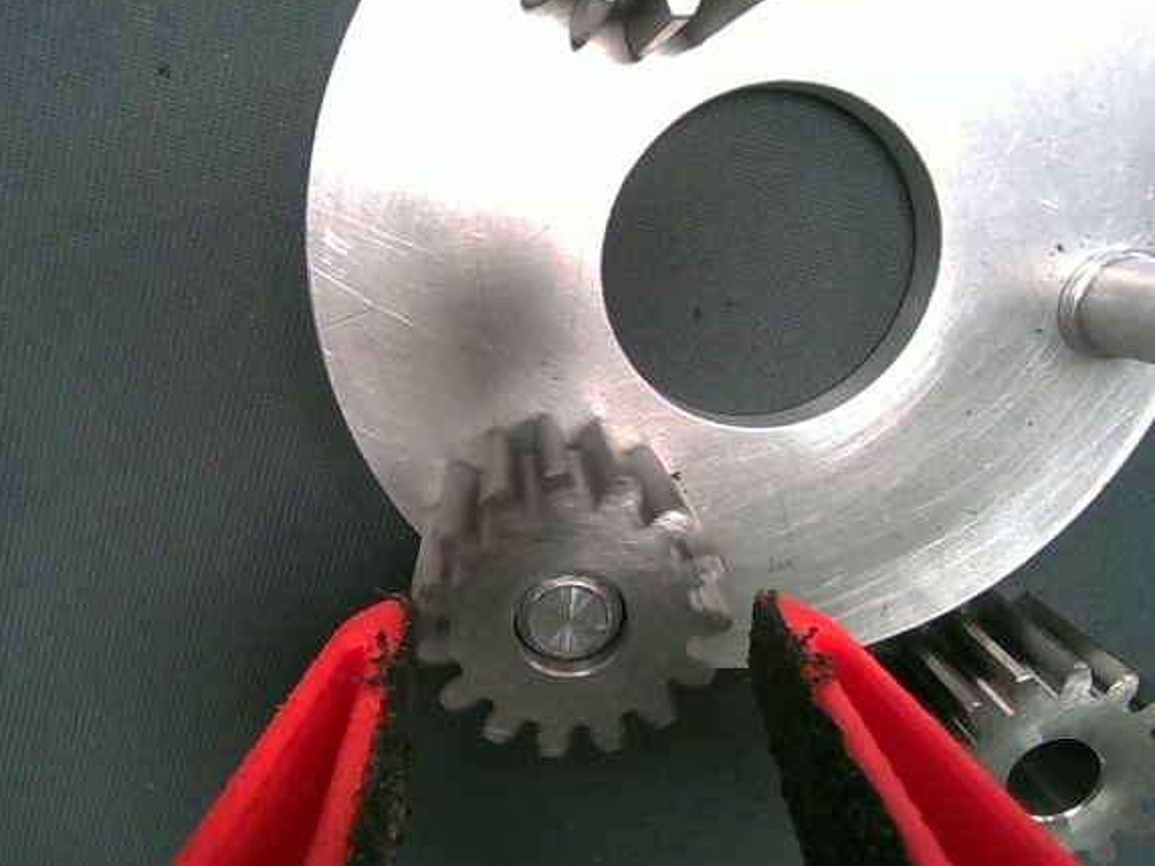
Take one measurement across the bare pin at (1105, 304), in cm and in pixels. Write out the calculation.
Real span ≈ 1.6 cm
Opposite edges: (1105, 253), (1105, 358)
Span in the image = 358 − 253 = 105 px
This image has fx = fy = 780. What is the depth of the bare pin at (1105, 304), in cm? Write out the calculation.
Depth = focal length × real span ÷ span in the image = 780 × 1.6 ÷ 105 = 11.9 cm
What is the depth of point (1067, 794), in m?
0.126
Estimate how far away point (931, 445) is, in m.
0.123
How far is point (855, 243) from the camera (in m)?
0.121
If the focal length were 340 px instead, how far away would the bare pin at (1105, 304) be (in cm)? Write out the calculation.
Depth = focal length × real span ÷ span in the image = 340 × 1.6 ÷ 105 = 5.2 cm
